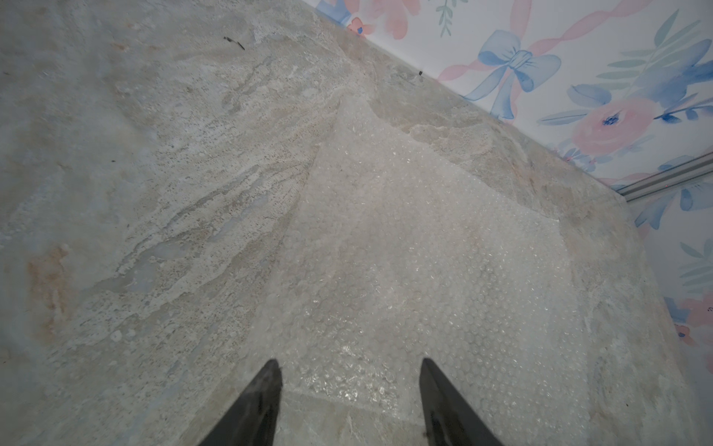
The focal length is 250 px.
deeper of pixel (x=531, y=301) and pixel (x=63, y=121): pixel (x=531, y=301)
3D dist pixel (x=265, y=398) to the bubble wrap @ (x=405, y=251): 22.3 cm
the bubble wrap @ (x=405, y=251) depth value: 28.0 cm
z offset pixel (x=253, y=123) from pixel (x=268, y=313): 5.5 cm
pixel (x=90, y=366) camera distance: 15.3 cm
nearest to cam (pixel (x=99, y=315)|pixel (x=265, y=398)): pixel (x=265, y=398)
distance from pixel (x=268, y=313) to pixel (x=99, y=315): 10.6 cm
